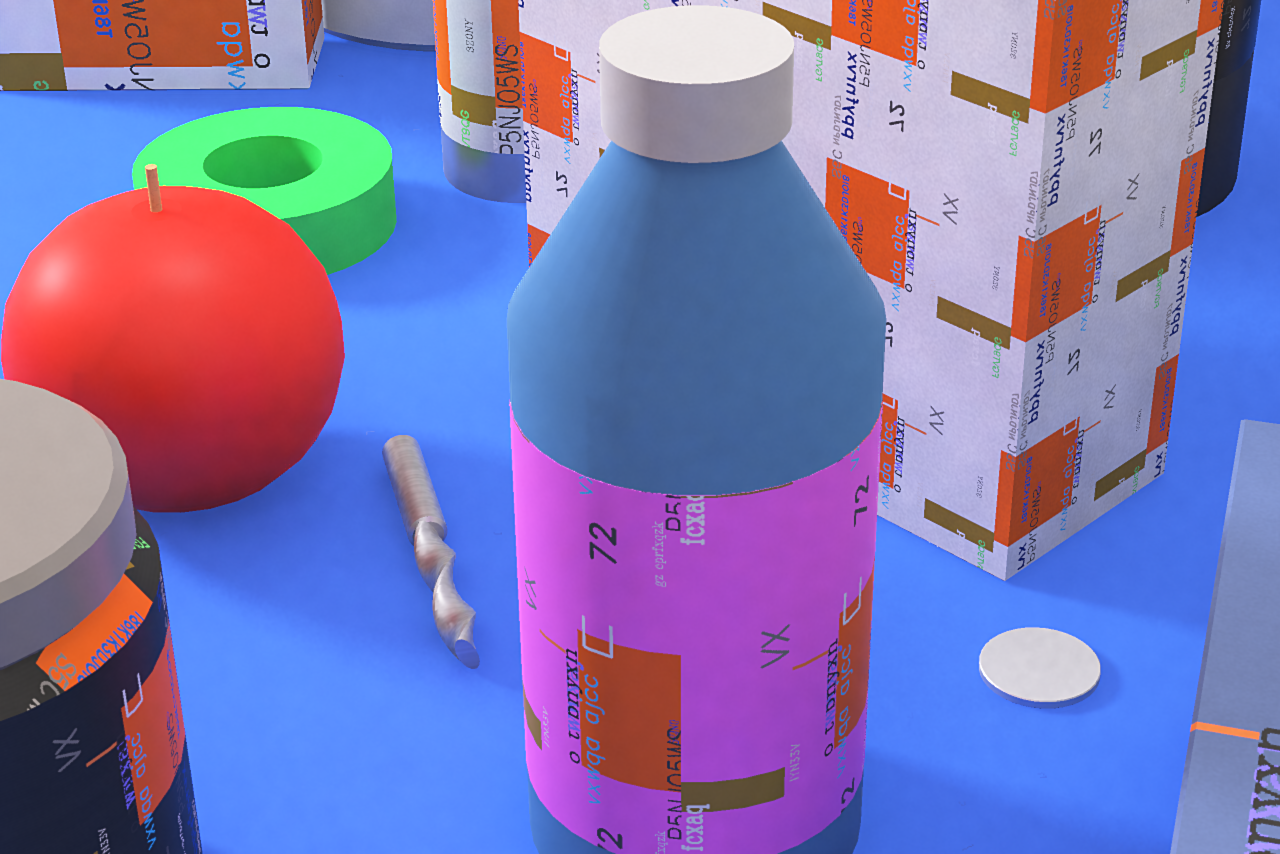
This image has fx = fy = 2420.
Input: What's the range from the camera to the spot at (300,347) in inches? Answer in JSON.
Output: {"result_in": 20.3}
Input: What's the range from the camera to the coin located at (1039,668) in inches? Answer in JSON.
Output: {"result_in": 19.2}
Input: What's the range from the camera to the spot at (1205,354) in inches? Answer in JSON.
Output: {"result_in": 23.4}
Input: What's the range from the camera to the bottle located at (696,468) in inches? Answer in JSON.
Output: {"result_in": 14.8}
Input: What's the range from the camera to the spot at (99,185) in inches? Answer in JSON.
Output: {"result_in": 26.8}
Input: What's the range from the camera to the spot at (1090,470) in inches? Answer in JSON.
Output: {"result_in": 20.6}
Input: Tell me how far into the scene the spot at (722,807) sits, measured from the camera. Report lengths in inches. Answer in JSON.
Output: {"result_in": 16.3}
Input: Given the spot at (874,355) and the spot at (54,21), return the one closer to the camera. Answer in JSON.
Output: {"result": "spot at (874,355)"}
